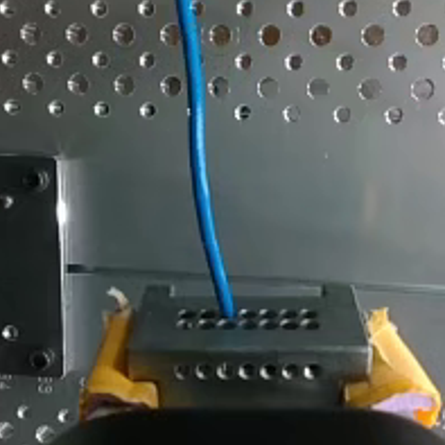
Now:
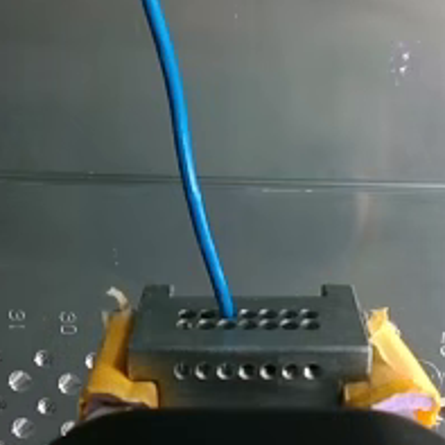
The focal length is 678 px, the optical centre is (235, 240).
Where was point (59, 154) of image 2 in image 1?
[174, 255]
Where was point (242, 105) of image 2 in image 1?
[328, 221]
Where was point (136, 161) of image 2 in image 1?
[237, 263]
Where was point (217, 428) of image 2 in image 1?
on the gripper
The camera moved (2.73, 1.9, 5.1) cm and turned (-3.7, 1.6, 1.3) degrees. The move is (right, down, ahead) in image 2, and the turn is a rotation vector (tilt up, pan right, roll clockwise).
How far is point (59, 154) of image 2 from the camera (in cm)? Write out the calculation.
Match in image 1: (174, 255)
Lens distortion: small
With the camera's turn undone = (174, 255) rotated by (3.7, -1.6, -1.3) degrees = (155, 213)
Disparity in x = 155 - 59 = 96 px
Pixels from centre = 155 - 235 = -80 px
Depth = (focal length * move right - pixels from centre * move ahead) / disparity = (678 * 2.73 - (-80) * 5.1) / 96 = (1850.94 - (-408)) / 96 = 2258.94 / 96 = 23.5 cm
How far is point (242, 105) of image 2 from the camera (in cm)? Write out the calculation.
Match in image 1: (328, 221)
Lens distortion: small
With the camera's turn undone = (328, 221) rotated by (3.7, -1.6, -1.3) degrees = (308, 175)
Disparity in y = 175 - 105 = 70 px
Pixels from centre = 175 - 240 = -65 px
Depth = (focal length * move down - pixels from centre * move ahead) / disparity = (678 * 1.9 - (-65) * 5.1) / 70 = (1288.2 - (-331.5)) / 70 = 1619.7 / 70 = 23.1 cm
